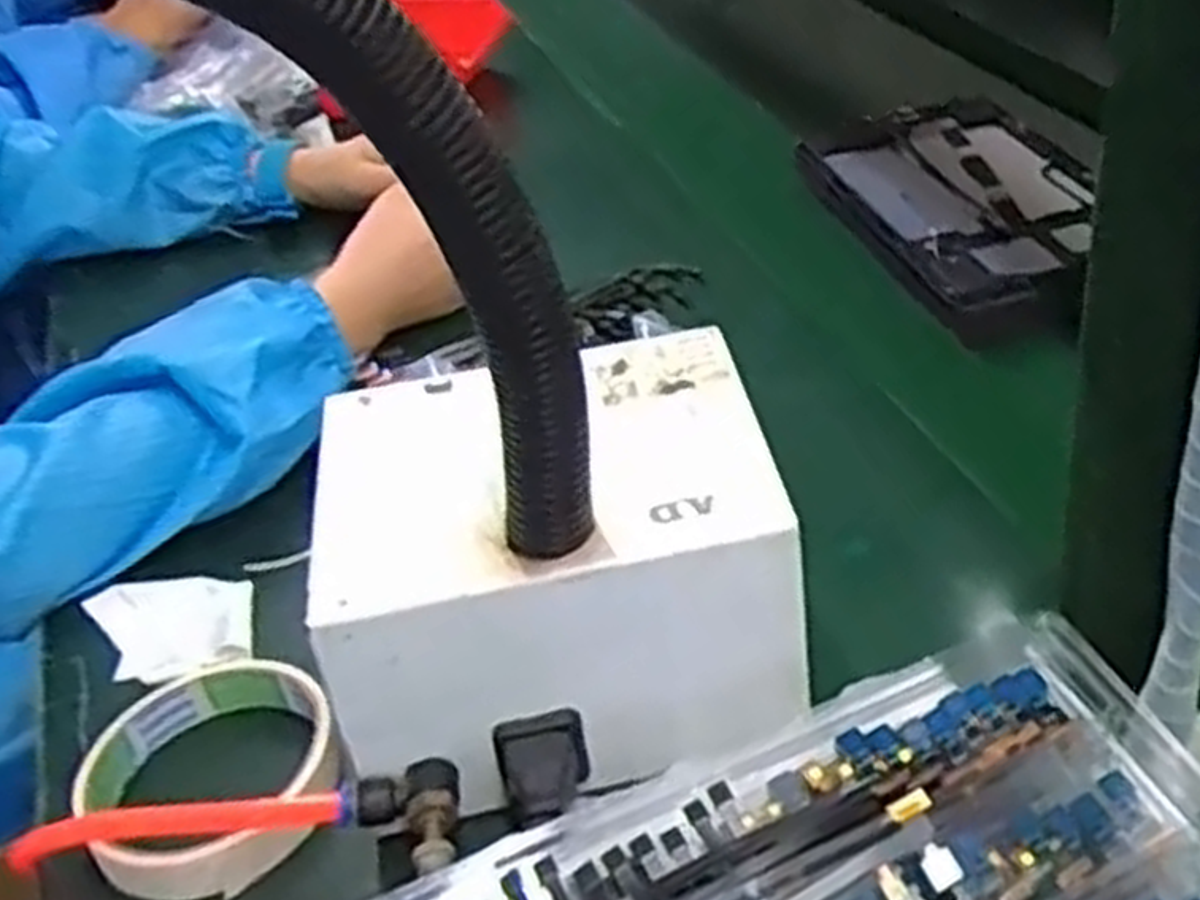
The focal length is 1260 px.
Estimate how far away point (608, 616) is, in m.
0.416
